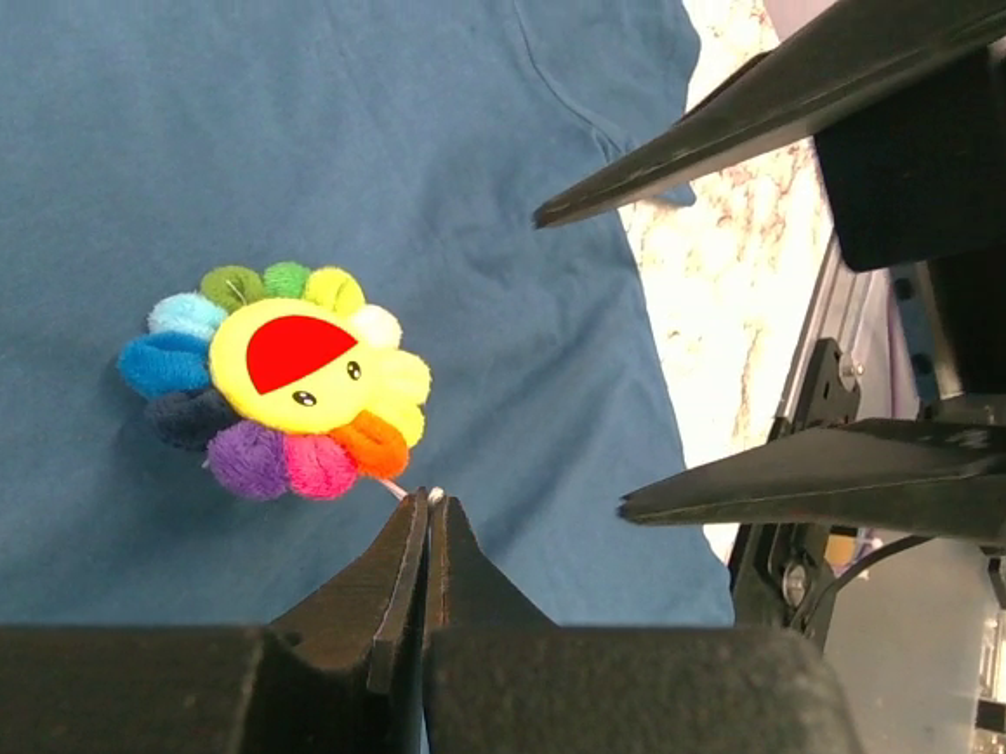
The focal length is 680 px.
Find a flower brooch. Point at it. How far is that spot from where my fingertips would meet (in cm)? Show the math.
Where the fingertips would meet: pixel (433, 512), depth ≈ 14.9 cm
Flower brooch: pixel (271, 372), depth ≈ 15.7 cm
Ahead = object depth − fingertip depth = 15.7 − 14.9 = 0.8 cm
Right of the fingertips ≈ -3.8 cm
Down from the fingertips ≈ -3.1 cm
Distance = √(ahead² + right² + down²) = √(0.8² + (-3.8)² + (-3.1)²) = 5.0 cm
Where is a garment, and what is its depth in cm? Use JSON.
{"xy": [105, 152], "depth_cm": 18.5}
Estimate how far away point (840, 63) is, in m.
0.119
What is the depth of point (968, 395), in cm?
16.8
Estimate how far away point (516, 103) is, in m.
0.293
